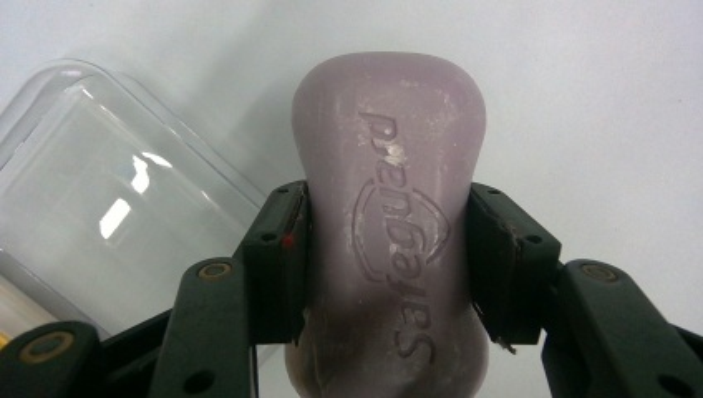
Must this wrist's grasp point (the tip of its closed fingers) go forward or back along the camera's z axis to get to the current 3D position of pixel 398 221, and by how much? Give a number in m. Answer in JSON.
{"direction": "back", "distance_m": 0.031}

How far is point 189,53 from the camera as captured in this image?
5.72 inches

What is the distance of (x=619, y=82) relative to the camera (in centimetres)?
15.0

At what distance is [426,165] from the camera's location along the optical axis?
8.4 centimetres

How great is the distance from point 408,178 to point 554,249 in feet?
0.11

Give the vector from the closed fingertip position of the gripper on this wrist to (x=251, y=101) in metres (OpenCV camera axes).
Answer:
(-0.051, -0.048, 0.035)

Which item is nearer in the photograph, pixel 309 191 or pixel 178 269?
pixel 309 191

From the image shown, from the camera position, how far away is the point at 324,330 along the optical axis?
0.08m

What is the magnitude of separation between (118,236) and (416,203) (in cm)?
13.7

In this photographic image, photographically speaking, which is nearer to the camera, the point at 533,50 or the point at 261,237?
the point at 261,237

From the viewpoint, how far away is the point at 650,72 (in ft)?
0.49

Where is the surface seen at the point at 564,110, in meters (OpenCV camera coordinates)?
(0.090, -0.038, 0.151)

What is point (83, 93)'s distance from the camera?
146 millimetres

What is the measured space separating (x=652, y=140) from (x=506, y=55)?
7.4 cm

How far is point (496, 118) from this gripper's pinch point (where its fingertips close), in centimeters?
7.6

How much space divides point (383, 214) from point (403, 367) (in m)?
0.03

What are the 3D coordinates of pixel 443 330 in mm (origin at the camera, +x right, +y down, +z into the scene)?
(21, 29, 80)

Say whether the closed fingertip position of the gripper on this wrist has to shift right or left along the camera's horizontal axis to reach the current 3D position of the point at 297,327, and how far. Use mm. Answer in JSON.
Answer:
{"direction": "left", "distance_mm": 22}

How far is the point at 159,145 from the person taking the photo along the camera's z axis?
5.89 inches

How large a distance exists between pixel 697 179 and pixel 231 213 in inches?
7.97

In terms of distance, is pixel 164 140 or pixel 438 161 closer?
pixel 438 161

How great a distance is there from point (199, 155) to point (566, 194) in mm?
158

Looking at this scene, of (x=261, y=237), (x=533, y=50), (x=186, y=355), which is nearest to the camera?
(x=186, y=355)

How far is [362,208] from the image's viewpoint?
83 mm

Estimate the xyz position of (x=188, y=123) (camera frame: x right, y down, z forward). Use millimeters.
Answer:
(-68, -31, 149)

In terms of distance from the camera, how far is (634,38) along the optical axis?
0.483 ft

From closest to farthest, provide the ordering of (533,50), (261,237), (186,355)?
(186,355)
(261,237)
(533,50)
